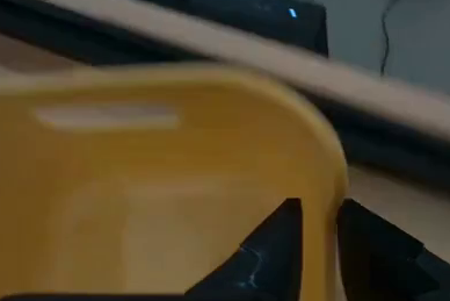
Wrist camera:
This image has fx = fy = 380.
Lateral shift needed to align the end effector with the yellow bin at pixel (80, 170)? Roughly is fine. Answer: 0.10 m to the left to line up with the yellow bin at pixel (80, 170).
